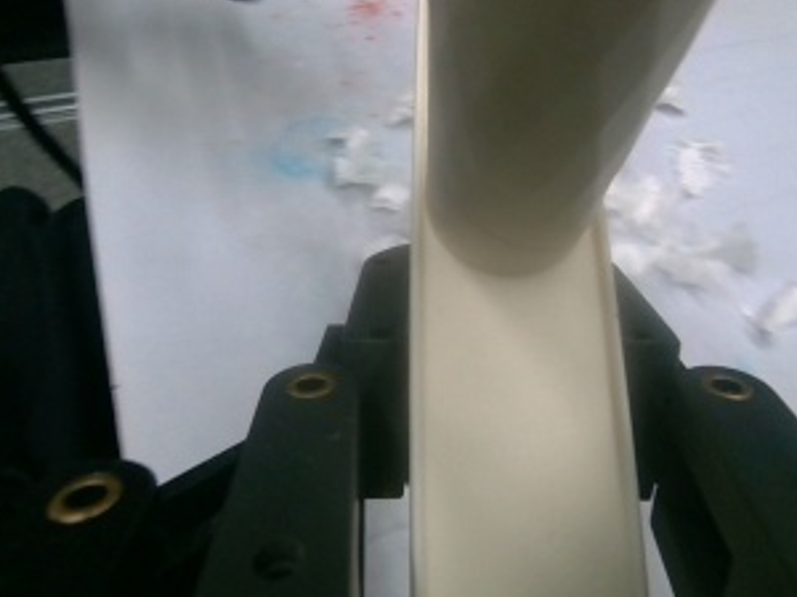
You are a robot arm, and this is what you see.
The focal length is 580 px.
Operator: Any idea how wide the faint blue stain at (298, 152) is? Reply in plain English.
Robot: Probably around 1.1in.
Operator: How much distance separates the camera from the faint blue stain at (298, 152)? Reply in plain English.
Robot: About 10.9in.
